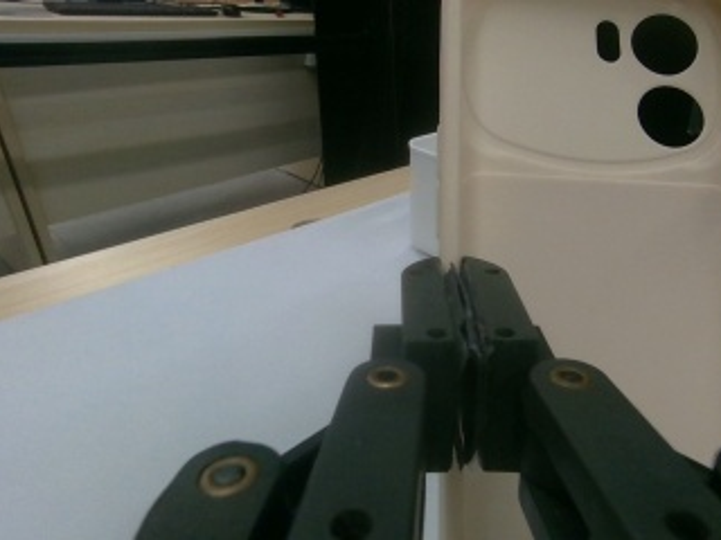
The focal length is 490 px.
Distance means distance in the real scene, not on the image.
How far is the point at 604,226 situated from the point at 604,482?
0.133 meters

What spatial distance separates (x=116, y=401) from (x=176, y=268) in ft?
0.454

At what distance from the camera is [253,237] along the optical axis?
48.2 cm

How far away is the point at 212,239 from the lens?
0.477 meters

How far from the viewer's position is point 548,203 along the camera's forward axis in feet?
0.543

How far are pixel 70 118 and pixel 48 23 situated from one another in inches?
9.32

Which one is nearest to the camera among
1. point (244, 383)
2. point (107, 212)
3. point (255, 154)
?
point (244, 383)

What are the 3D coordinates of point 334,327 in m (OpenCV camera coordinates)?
(-0.017, 0.040, 0.340)

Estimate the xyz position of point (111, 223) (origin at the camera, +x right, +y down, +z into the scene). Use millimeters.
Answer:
(-732, -137, 1513)

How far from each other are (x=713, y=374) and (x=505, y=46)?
134 mm

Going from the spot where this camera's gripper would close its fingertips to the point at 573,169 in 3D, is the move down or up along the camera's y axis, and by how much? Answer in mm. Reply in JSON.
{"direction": "up", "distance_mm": 43}

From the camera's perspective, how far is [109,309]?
0.349 metres

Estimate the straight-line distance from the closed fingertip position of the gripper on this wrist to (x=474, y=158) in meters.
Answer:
0.075

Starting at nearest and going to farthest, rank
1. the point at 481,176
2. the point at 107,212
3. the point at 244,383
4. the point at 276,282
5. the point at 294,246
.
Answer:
the point at 481,176 → the point at 244,383 → the point at 276,282 → the point at 294,246 → the point at 107,212

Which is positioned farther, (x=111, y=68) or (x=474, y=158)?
(x=111, y=68)

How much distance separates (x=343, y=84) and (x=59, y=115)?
0.715m

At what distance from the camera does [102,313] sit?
344mm

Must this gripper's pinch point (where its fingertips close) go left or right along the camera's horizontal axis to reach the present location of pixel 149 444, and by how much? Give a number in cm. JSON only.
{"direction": "left", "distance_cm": 12.5}

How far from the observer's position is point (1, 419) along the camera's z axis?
0.267 m

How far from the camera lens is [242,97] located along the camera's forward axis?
158.7 centimetres

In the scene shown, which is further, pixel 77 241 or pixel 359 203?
pixel 77 241

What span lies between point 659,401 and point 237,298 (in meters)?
0.285

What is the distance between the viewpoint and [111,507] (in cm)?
22.6

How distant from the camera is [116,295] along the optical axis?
1.190ft

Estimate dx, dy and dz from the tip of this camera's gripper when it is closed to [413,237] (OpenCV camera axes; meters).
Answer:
(0.027, -0.036, 0.311)

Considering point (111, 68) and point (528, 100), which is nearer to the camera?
point (528, 100)

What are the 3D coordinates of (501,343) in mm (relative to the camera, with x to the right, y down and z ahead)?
(22, 12, 75)
